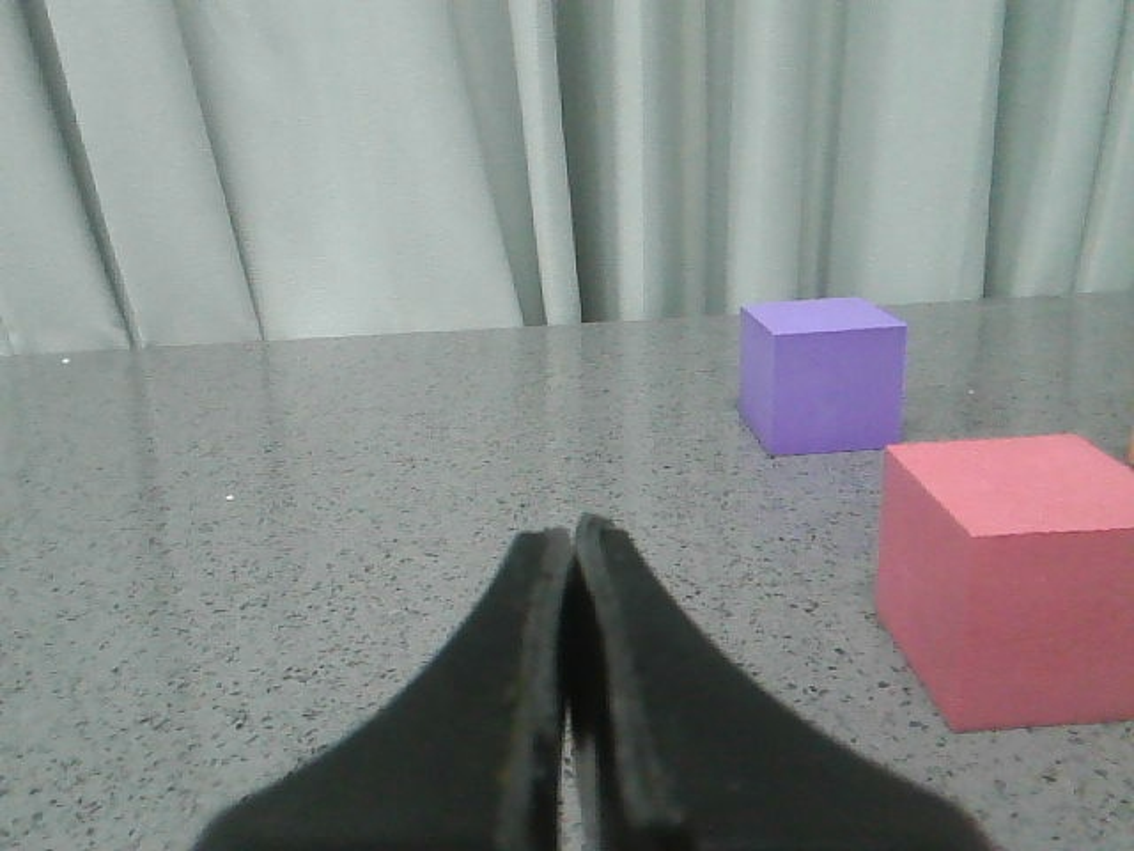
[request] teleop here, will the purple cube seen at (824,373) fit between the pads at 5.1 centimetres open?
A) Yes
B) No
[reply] B
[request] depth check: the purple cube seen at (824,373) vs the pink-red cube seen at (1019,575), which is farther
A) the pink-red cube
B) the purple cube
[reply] B
